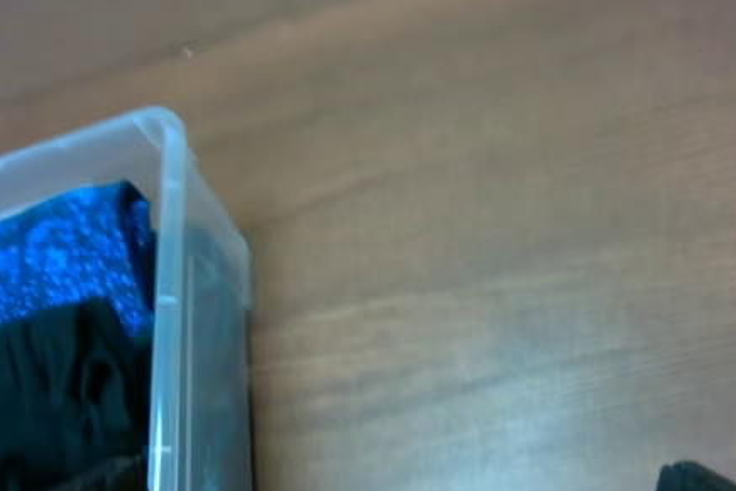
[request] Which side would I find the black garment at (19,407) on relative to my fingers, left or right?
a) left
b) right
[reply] a
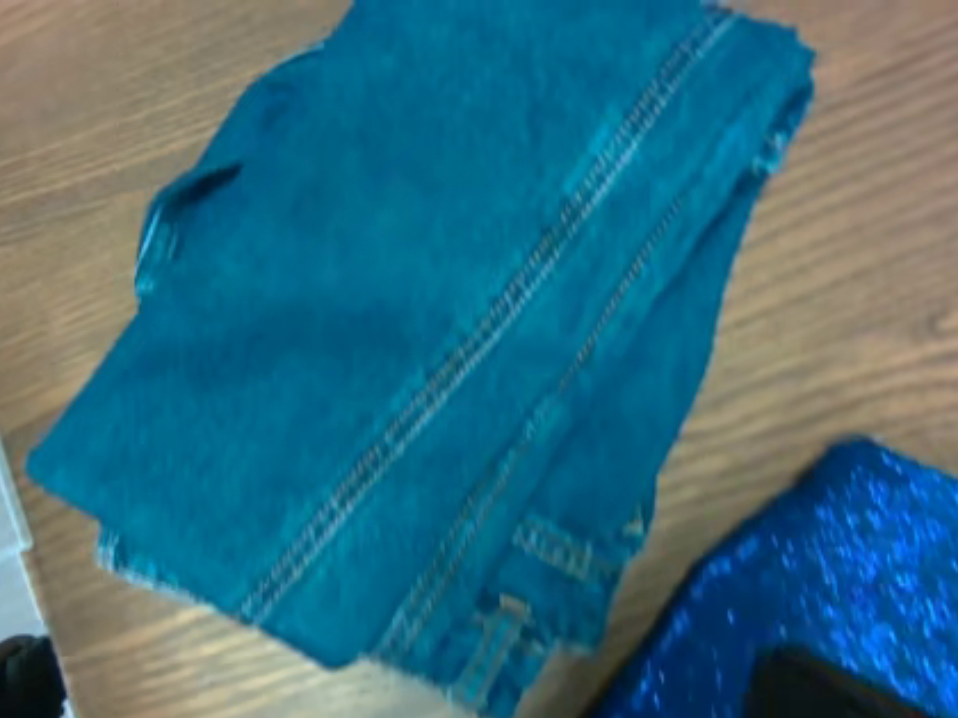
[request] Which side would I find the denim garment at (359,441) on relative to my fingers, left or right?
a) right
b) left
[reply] b
